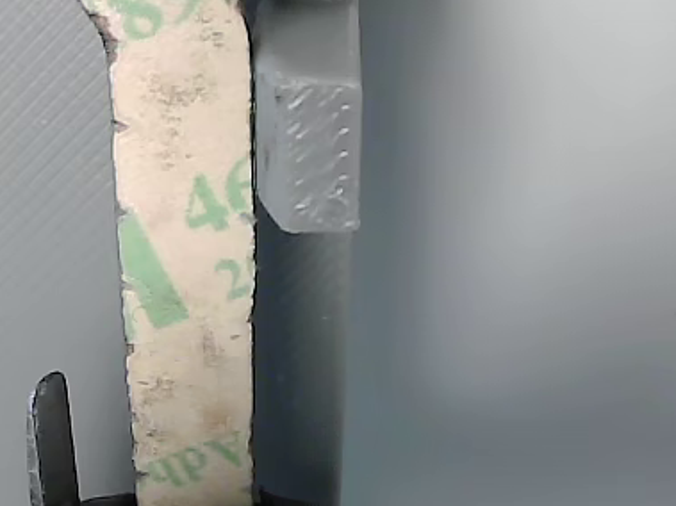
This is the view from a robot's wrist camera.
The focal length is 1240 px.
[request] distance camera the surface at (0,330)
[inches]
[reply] 5 in
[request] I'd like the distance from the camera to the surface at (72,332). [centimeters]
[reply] 13 cm
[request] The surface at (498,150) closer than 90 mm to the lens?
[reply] No
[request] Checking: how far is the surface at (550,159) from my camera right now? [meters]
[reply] 0.17 m
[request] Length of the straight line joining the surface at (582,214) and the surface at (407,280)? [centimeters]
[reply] 3 cm
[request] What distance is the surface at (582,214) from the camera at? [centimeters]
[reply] 17 cm
